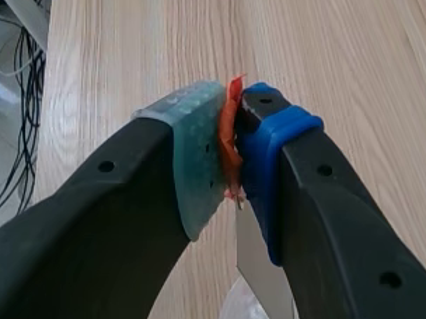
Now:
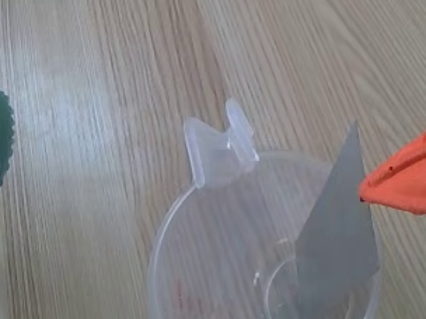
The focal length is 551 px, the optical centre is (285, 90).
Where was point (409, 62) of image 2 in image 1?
[425, 186]
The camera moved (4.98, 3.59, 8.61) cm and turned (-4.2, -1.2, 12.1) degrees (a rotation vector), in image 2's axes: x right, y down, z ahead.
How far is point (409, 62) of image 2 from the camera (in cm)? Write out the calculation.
Same point in image 1: (425, 186)
Lens distortion: small
Without the rotation = (425, 186) rotated by (4.2, 1.2, -12.1) degrees = (449, 113)
Shift in y = 113 − 62 = 51 px
Pixels from centre = 113 − 90 = 23 px
Depth = (focal length × move down − pixels from centre × move ahead) ÷ shift = (551 × 3.59 − 23 × 8.61) ÷ 51 = (1978.09 − 198.03) ÷ 51 = 1780.06 ÷ 51 = 34.9 cm
